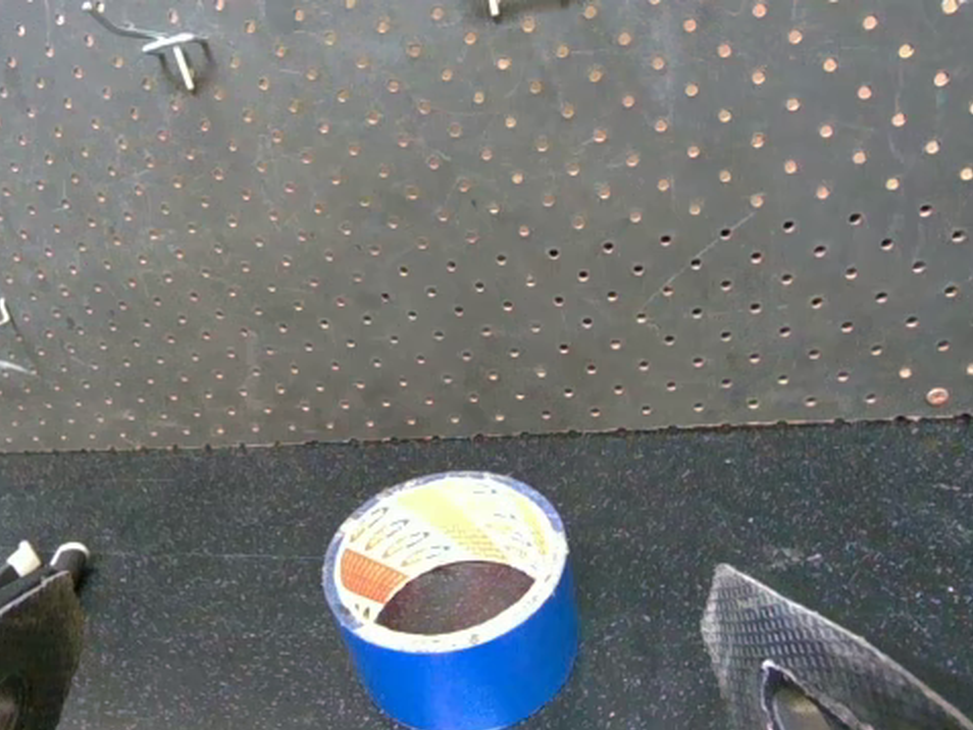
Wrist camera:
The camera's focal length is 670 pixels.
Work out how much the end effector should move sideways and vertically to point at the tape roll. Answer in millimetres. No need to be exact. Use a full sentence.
The in-plane displacement between the gripper axis and the tape roll amounts to 20 millimetres to the right and 102 millimetres down.

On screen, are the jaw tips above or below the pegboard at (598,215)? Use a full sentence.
In the photo, the jaw tips are below the pegboard at (598,215).

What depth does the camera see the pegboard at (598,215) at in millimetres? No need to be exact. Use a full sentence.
The z-distance from the camera to the pegboard is 314 millimetres.

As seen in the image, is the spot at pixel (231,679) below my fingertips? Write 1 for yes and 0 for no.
1.

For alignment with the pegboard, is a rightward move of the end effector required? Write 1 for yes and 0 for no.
1

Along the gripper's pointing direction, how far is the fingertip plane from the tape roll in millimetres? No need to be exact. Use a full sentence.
For the fingertips to be even with the tape roll, the arm must advance 70 millimetres.

